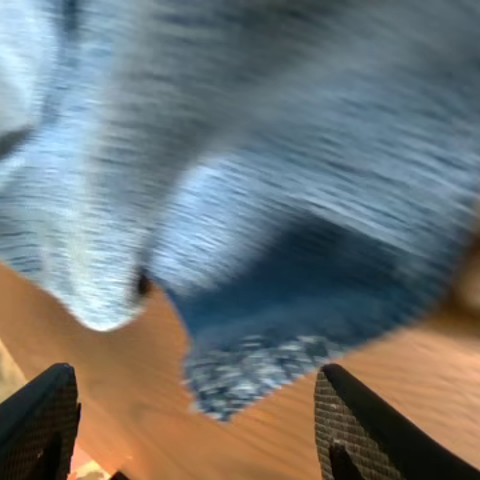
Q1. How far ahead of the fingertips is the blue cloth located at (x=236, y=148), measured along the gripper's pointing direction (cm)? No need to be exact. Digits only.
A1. 3

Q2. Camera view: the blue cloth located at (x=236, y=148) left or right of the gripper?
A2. right

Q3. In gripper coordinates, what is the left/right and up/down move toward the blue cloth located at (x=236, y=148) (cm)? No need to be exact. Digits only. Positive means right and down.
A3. 1, -5

